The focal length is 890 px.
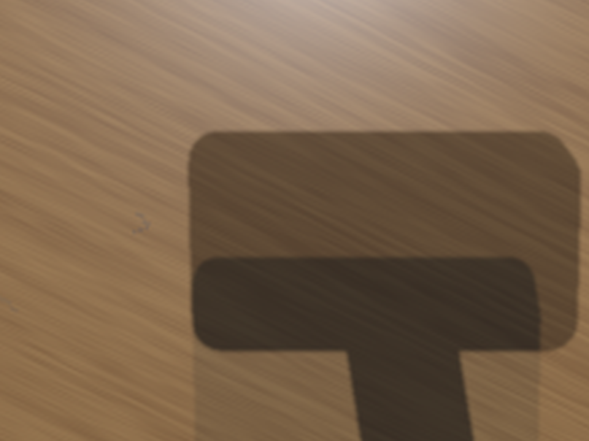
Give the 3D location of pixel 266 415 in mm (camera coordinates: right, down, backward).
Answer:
(-5, 33, -156)

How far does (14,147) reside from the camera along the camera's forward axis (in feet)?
0.484

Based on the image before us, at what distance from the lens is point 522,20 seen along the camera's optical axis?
0.138m

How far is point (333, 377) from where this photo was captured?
154 millimetres

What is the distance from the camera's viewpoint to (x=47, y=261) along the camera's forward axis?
15.2cm

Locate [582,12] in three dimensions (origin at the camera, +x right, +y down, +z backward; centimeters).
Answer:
(4.6, -3.3, -13.7)

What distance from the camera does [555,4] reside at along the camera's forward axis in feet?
0.451

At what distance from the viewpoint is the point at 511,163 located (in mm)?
144

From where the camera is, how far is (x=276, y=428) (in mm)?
156

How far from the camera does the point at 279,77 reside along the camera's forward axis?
0.142m

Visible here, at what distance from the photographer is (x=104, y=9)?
0.141m
